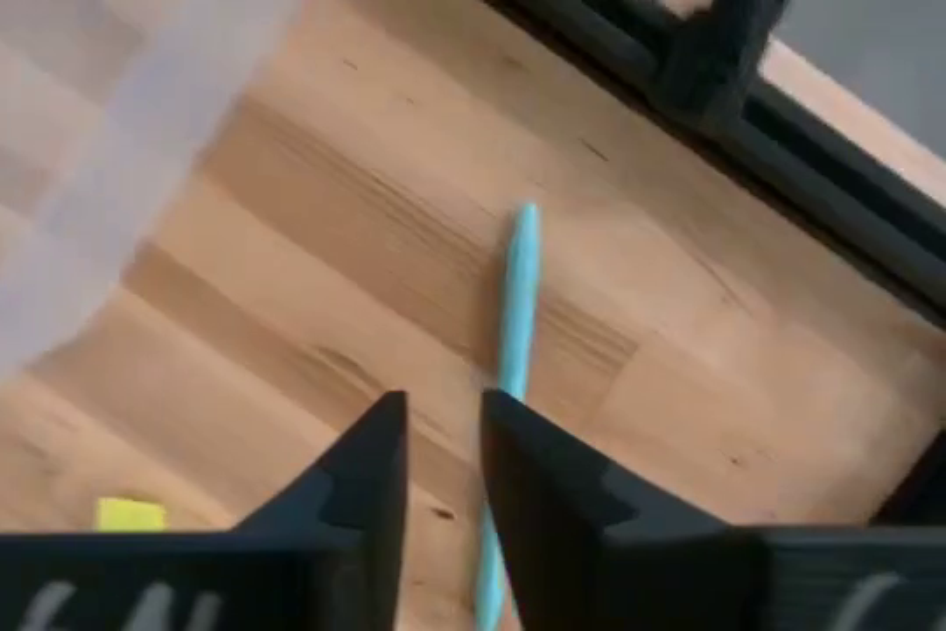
Pushed sideways the long way to the frame's border, which border does the yellow eraser hit, left or right?
(a) right
(b) left
(a) right
To tow the yellow eraser toward the nearer side edge of the picture, do you pull it right?
(a) yes
(b) no
(b) no
